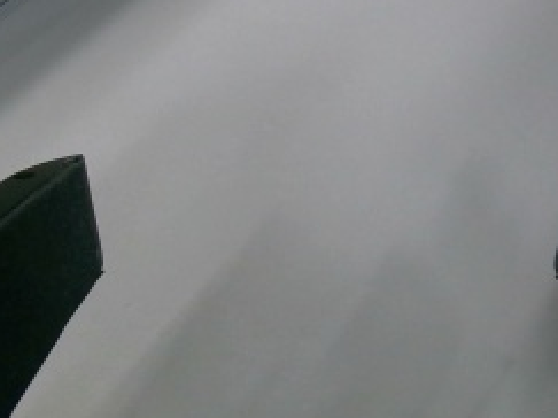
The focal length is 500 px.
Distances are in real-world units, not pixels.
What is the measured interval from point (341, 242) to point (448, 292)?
0.098 feet

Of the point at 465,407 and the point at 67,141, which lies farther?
the point at 67,141

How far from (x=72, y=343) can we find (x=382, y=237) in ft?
0.278

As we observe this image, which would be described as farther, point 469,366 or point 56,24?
point 56,24

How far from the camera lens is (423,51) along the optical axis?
0.502 ft

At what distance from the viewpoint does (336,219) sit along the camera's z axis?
0.135 metres

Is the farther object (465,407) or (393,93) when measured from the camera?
(393,93)

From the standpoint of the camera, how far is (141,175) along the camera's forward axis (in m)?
0.148

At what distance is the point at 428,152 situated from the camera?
13.9cm

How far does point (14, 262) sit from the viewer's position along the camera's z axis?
0.231 feet

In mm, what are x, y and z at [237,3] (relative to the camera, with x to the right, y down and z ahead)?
(-14, -71, 171)

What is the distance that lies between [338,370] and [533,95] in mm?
97

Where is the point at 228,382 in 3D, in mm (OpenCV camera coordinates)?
(-12, 42, 122)

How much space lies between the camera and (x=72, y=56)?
0.560ft

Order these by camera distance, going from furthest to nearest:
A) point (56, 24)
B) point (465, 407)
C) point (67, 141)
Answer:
point (56, 24) → point (67, 141) → point (465, 407)

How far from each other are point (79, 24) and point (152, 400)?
0.430ft

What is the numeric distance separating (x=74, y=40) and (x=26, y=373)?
135 millimetres

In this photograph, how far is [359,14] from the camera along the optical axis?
0.531 ft

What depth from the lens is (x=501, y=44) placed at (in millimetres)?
151

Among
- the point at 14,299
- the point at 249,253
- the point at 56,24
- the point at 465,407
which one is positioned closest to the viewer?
the point at 14,299

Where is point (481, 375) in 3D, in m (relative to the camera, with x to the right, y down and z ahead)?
(0.047, 0.038, 0.115)

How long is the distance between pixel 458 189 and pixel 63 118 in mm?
123

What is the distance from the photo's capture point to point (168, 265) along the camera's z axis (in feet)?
0.446
